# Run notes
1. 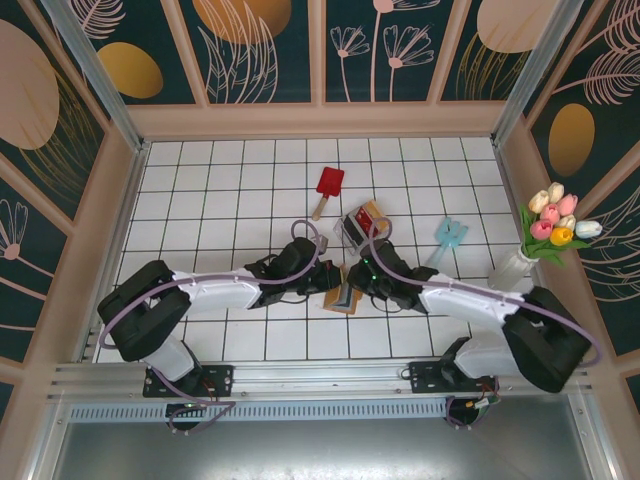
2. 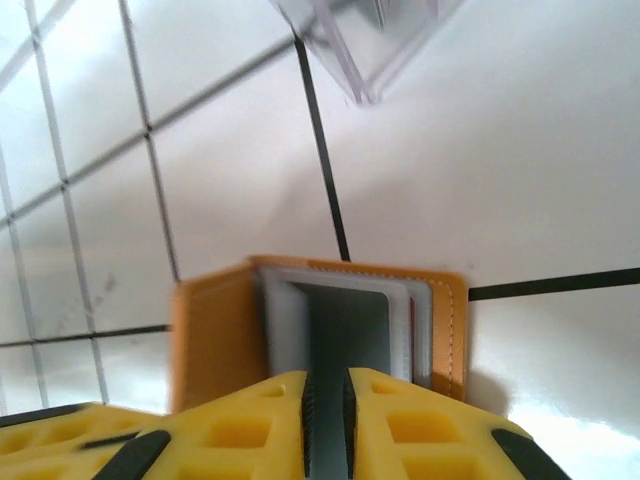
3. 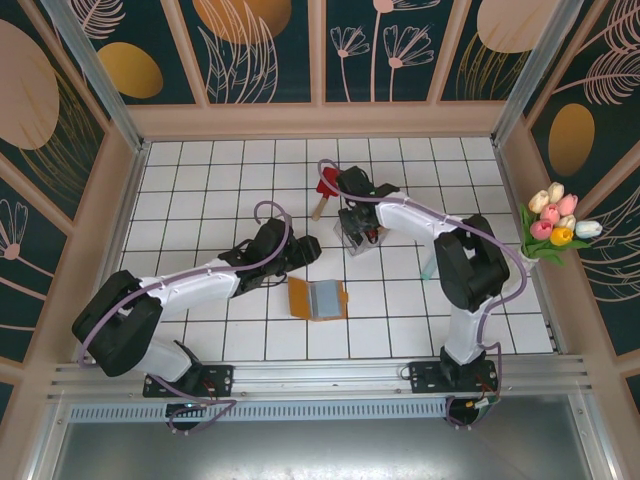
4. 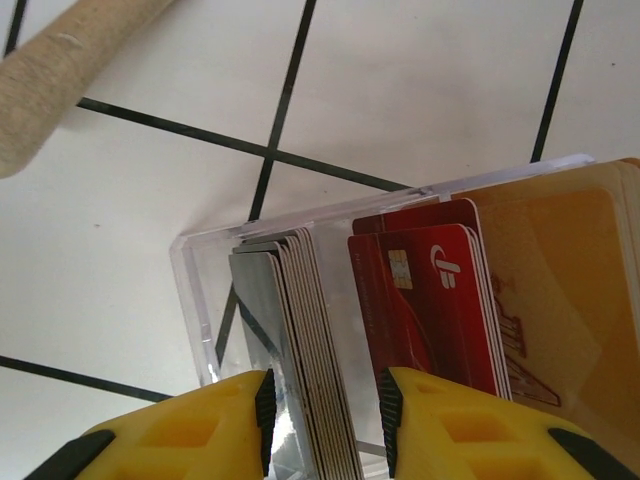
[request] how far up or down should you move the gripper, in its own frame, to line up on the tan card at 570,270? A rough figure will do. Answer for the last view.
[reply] Go 3 cm up.
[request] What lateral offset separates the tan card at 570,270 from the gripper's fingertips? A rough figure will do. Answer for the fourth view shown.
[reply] About 5 cm right.
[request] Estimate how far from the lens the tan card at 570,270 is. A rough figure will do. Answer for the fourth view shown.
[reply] The camera is 8 cm from the tan card at 570,270.
